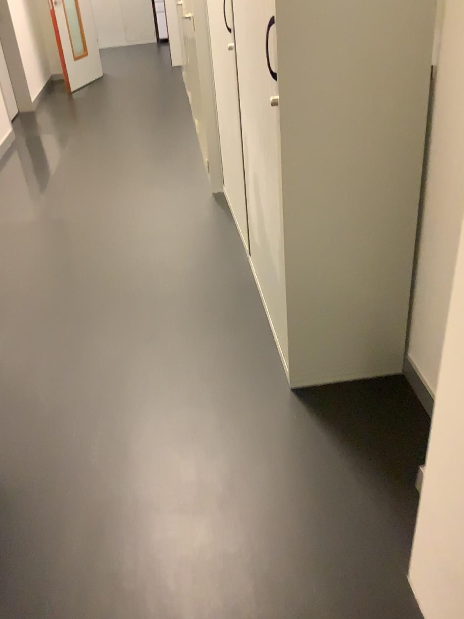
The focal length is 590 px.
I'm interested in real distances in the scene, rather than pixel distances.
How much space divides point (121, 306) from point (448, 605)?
1.82 meters

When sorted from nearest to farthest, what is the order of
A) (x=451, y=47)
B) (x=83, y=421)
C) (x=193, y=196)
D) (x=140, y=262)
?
(x=451, y=47)
(x=83, y=421)
(x=140, y=262)
(x=193, y=196)

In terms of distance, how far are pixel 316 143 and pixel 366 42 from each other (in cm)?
28

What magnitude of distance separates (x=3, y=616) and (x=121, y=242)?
2.09m

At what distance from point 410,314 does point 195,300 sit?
1.00 metres

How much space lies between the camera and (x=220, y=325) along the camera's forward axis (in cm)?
240

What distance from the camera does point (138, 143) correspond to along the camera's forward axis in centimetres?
474

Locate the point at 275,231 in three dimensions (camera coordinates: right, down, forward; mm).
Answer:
(148, -263, 1991)

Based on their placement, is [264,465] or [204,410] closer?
[264,465]

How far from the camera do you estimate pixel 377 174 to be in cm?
169

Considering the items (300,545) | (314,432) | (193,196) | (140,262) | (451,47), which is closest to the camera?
(451,47)

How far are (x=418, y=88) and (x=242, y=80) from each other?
2.45 feet

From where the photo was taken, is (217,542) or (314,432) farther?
(314,432)

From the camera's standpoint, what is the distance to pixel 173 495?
5.49 feet

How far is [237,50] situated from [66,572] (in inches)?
72.1

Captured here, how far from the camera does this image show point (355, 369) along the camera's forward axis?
6.77ft

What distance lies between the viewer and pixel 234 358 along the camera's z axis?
2.21m

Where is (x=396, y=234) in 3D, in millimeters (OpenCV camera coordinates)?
(502, -229, 1801)

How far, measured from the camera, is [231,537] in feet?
5.06

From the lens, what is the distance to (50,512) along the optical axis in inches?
65.0

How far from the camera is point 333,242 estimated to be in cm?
179

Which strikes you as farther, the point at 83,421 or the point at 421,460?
the point at 83,421

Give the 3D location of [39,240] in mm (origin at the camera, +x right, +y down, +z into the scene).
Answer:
(-1093, -394, 3299)
